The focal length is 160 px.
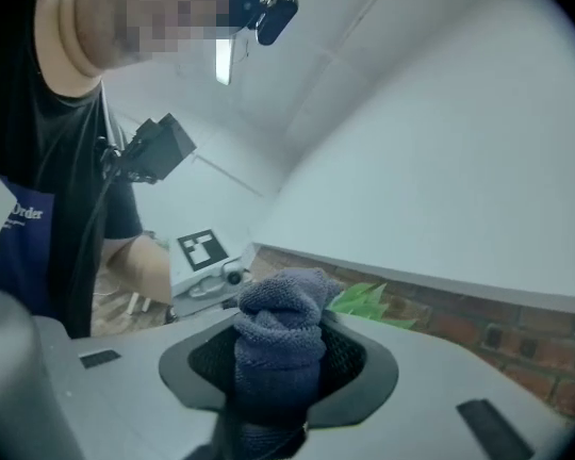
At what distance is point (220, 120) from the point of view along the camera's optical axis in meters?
2.262

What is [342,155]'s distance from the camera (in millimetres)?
877

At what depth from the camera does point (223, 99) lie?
2247 mm

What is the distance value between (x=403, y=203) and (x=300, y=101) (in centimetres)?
218.7

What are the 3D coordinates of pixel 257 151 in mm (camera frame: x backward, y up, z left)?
(-2467, 1293, 490)

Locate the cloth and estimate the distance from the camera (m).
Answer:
[280,346], 0.066 m

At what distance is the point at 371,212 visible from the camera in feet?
1.473

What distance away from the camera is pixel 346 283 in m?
0.573

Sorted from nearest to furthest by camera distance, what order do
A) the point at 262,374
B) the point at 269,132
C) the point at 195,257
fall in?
the point at 262,374 → the point at 195,257 → the point at 269,132

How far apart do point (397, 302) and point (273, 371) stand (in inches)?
17.56

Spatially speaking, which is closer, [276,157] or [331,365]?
[331,365]

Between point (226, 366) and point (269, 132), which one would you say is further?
point (269, 132)

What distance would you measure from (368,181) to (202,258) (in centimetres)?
56.7

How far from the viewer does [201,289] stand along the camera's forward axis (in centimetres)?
16.3

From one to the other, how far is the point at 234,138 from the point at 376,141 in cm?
240.6

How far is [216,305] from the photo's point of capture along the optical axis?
16.6cm

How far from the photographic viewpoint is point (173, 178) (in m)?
2.009

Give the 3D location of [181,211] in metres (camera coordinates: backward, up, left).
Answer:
(-2.067, 0.277, 1.543)
